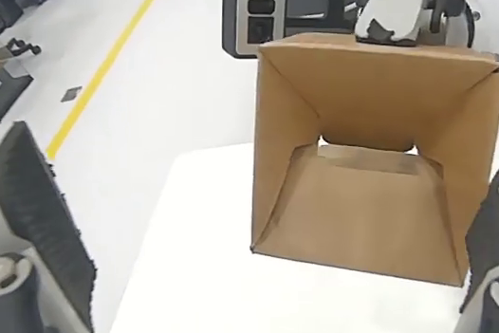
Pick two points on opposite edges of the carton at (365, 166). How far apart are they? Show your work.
True size ≈ 8.1 cm
Opposite edges: (349, 269), (385, 45)
Apparent size = √((385 − 349)² + (269 − 45)²) = 227 px
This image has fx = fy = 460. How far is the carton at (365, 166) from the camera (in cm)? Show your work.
Depth = focal length × true size / apparent size = 460 × 8.1 / 227 = 16.4 cm
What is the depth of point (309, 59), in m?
0.151
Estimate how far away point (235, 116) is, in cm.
196.5
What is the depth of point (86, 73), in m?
2.751
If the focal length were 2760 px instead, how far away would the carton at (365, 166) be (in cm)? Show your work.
Depth = focal length × true size / apparent size = 2760 × 8.1 / 227 = 98.5 cm
